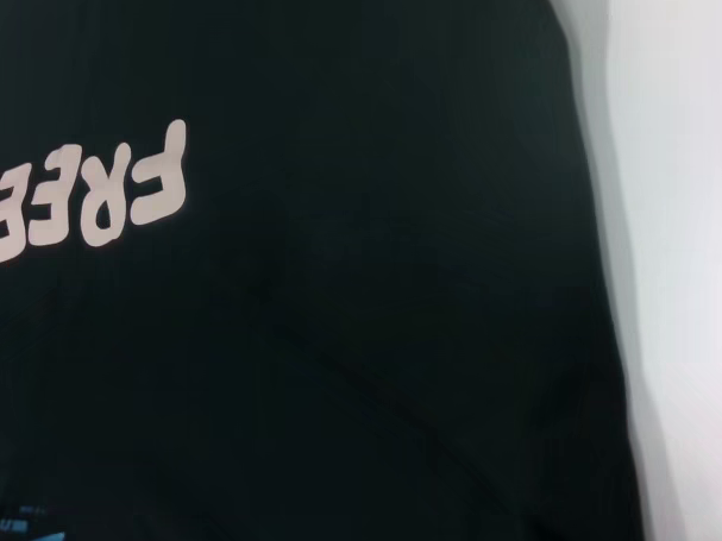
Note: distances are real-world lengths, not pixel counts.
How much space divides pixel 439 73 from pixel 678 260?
0.346 feet

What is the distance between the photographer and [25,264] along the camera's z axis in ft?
1.216

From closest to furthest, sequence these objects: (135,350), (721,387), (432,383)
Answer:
(721,387)
(432,383)
(135,350)

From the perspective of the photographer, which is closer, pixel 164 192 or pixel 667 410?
pixel 667 410

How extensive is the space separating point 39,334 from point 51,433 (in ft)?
0.165

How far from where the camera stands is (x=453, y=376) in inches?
8.89

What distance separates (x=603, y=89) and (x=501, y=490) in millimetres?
125

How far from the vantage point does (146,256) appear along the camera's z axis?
1.049ft

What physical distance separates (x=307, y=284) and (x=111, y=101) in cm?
16.7

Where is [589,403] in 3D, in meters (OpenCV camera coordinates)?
(0.064, 0.037, 0.201)

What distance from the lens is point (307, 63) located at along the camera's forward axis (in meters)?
0.292

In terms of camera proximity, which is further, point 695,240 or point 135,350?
point 135,350

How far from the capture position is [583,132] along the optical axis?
0.223 meters

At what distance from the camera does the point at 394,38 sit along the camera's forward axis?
10.59 inches

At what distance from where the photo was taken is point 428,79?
25.7cm

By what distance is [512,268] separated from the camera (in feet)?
0.733

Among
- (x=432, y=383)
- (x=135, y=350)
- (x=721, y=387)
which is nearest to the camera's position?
(x=721, y=387)

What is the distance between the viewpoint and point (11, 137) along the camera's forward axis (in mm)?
409

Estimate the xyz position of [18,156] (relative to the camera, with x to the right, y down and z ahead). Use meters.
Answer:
(-0.187, -0.062, 0.399)

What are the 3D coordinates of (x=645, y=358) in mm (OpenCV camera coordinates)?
(78, 24, 198)

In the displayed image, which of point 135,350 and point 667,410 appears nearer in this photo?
point 667,410

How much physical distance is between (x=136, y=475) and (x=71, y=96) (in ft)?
0.672

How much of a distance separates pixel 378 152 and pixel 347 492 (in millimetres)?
119
